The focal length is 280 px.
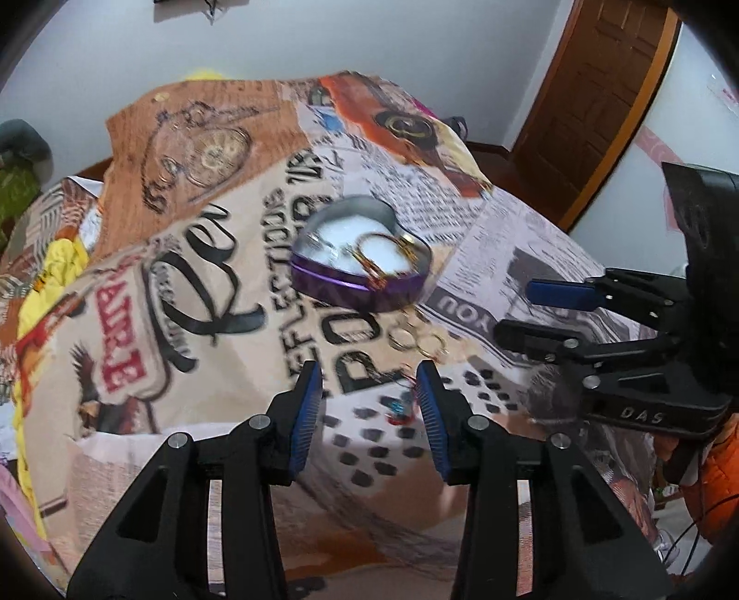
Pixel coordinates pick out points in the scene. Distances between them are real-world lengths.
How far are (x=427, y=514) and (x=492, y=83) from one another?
2102 millimetres

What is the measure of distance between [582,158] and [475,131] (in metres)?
0.80

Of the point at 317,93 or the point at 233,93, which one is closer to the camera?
the point at 233,93

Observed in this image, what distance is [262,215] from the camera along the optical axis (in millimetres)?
241

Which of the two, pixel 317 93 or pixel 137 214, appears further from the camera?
pixel 317 93

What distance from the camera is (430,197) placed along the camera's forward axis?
293 mm

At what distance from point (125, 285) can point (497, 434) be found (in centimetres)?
26.4

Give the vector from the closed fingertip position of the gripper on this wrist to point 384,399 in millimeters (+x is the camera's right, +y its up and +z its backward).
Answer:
(8, -23, -24)

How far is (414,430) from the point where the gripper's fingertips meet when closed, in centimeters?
4.8

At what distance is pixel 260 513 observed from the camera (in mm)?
45

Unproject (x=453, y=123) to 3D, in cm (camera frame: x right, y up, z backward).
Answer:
(47.2, 98.0, -133.9)

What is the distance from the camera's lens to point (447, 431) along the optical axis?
7.7 centimetres

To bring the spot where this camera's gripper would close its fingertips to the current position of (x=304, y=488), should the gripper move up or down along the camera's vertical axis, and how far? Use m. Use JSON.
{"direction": "down", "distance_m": 0.059}

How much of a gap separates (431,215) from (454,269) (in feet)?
0.25

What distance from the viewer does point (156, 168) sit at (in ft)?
1.10

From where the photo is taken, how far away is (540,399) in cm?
15.8

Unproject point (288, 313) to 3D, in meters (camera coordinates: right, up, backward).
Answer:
(-0.056, -0.011, -0.192)

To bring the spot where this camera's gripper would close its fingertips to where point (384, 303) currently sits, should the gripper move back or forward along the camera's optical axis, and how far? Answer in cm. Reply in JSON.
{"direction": "forward", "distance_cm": 6.4}

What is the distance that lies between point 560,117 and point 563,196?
0.57 meters

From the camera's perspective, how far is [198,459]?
62 millimetres

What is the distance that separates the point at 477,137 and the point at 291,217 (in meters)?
2.07

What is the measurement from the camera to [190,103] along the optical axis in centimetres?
35.9

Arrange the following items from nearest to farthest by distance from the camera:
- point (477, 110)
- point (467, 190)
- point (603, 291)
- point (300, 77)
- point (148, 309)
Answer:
point (603, 291) < point (148, 309) < point (467, 190) < point (300, 77) < point (477, 110)

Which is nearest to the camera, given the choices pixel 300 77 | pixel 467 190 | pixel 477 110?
pixel 467 190

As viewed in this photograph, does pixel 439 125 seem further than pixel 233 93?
Yes

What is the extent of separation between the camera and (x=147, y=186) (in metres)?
0.34

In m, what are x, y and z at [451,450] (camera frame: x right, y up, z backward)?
(0.023, -0.044, -0.070)
